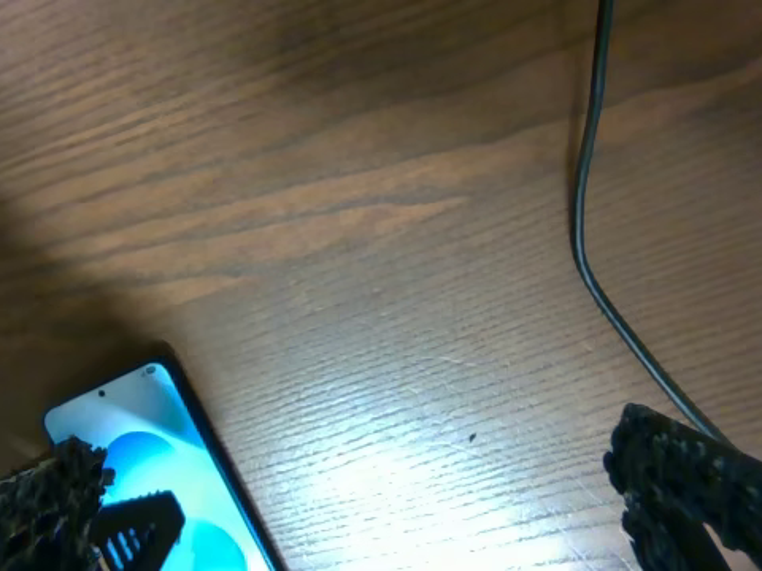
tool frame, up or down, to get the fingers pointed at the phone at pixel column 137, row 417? down
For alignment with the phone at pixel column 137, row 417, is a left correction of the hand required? yes
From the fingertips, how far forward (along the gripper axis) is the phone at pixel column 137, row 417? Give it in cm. 12
